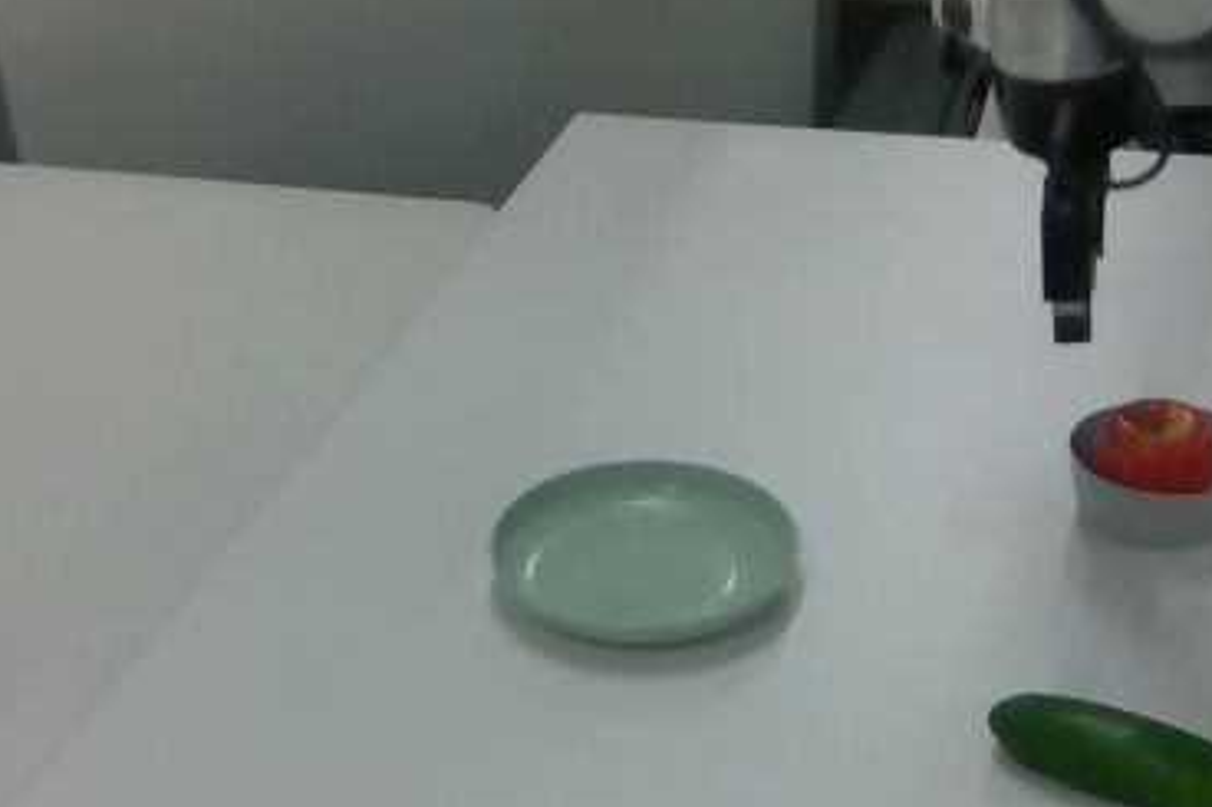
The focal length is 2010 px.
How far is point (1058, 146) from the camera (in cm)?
113.9
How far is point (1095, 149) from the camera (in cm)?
113.8
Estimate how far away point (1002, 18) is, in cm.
110.3
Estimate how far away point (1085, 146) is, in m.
1.135
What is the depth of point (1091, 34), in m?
1.084
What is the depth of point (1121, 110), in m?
1.128
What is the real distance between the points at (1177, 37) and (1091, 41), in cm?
12.5
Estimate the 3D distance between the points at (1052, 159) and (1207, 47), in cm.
17.3
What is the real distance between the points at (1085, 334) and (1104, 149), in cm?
11.5
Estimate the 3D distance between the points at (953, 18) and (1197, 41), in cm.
22.1
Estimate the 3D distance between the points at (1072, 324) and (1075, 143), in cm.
11.1
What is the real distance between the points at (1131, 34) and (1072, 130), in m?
0.153
